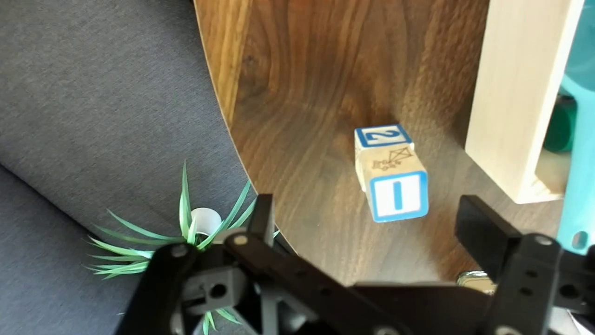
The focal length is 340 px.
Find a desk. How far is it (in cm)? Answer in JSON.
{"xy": [311, 153], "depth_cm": 23.1}
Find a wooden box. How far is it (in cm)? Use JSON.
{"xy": [516, 102], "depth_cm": 17.3}
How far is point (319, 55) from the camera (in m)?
0.200
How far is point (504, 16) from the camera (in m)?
0.177
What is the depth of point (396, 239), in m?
0.272
